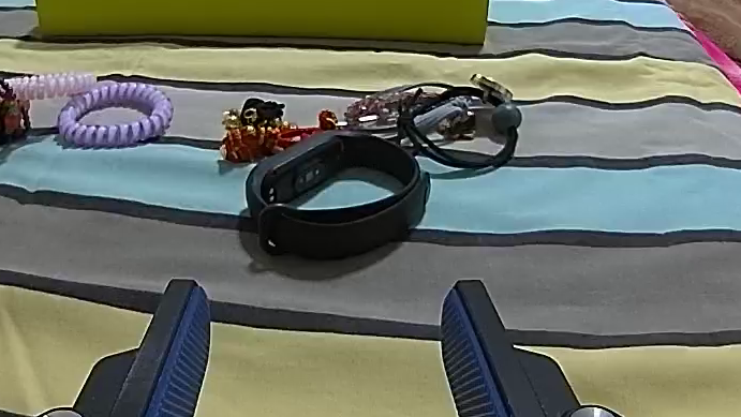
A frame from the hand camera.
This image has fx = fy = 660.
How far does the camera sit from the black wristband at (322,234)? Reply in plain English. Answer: I'd estimate 21.2 cm.
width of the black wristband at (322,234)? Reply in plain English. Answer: It's about 6.2 cm across.
